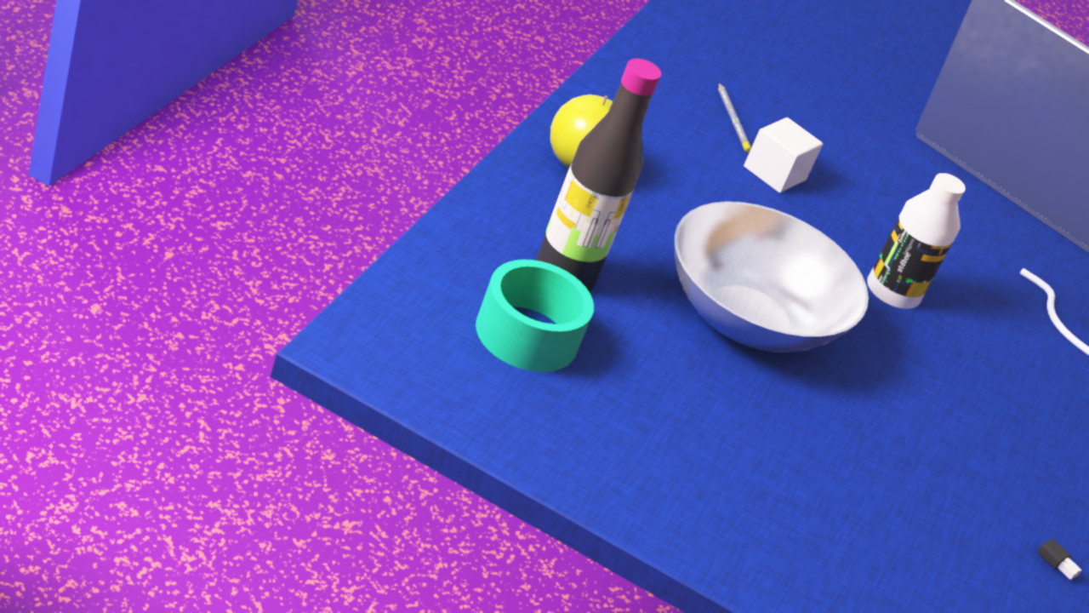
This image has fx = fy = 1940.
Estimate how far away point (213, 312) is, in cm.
257.4
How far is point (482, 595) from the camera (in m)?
2.330
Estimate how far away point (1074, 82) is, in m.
2.011
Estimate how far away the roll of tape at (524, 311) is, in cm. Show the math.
Real size ≈ 9.1 cm
Opposite edges: (485, 296), (583, 335)
Size in pixels = √((583 − 485)² + (335 − 296)²) = 105 px
Distance = focal length × real size / size in pixels = 1940 × 9.1 / 105 = 168.1 cm
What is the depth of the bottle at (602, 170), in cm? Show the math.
Real size ≈ 5.8 cm
Opposite edges: (573, 158), (635, 183)
Size in pixels = √((635 − 573)² + (183 − 158)²) = 67 px
Distance = focal length × real size / size in pixels = 1940 × 5.8 / 67 = 167.9 cm
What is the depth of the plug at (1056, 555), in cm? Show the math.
Real size ≈ 3.8 cm
Opposite edges: (1043, 543), (1076, 575)
Size in pixels = √((1076 − 1043)² + (575 − 543)²) = 46 px
Distance = focal length × real size / size in pixels = 1940 × 3.8 / 46 = 160.3 cm
